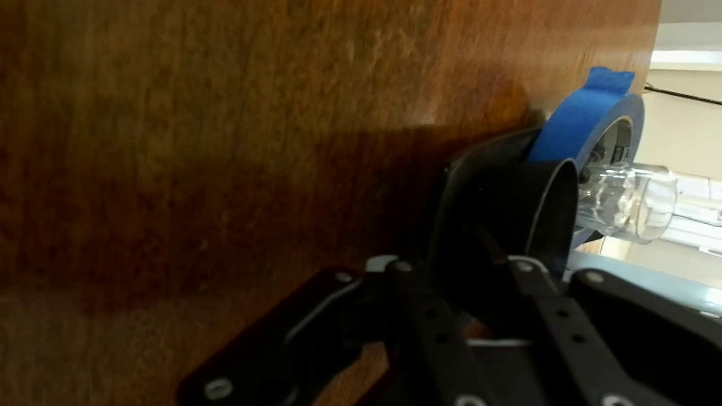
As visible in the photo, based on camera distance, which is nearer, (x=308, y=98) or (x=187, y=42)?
(x=187, y=42)

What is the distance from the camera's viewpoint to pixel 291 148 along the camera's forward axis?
0.136 m

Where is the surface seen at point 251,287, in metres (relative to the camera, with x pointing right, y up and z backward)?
(-0.038, -0.028, -0.139)

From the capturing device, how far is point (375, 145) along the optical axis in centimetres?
16.5

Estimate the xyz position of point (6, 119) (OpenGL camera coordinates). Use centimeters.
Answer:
(-7.2, 1.7, -8.3)

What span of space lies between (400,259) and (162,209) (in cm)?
7.0

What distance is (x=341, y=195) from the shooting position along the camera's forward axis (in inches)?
6.23

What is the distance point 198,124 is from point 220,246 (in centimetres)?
3.7

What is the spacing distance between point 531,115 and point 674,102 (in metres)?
3.135

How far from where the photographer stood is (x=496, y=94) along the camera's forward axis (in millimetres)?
223

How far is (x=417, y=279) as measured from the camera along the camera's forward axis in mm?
120

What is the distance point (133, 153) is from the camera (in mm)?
102

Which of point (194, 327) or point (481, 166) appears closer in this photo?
point (194, 327)

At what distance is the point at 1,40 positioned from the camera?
80 mm

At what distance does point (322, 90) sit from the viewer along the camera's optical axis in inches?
5.44

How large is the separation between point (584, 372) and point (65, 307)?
0.115m

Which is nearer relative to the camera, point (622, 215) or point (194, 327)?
point (194, 327)

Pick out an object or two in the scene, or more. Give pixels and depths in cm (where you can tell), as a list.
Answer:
- wooden table (197, 141): 11.2 cm
- black tray (494, 148)
- blue tape roll (575, 121): 20.3 cm
- black cup (516, 197): 17.1 cm
- clear glass (629, 203)
